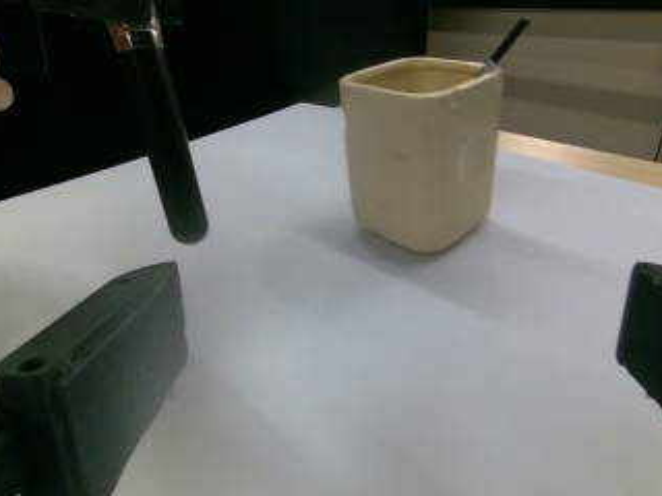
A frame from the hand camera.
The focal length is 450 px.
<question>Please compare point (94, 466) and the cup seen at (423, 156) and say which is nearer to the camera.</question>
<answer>Point (94, 466).</answer>
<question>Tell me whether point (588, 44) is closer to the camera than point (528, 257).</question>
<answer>No.</answer>
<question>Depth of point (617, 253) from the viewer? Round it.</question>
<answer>28 centimetres.</answer>
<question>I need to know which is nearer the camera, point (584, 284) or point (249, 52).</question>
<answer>Point (584, 284).</answer>
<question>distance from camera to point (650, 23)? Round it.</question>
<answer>112 centimetres.</answer>
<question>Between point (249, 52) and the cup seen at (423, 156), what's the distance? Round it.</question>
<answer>75 centimetres.</answer>
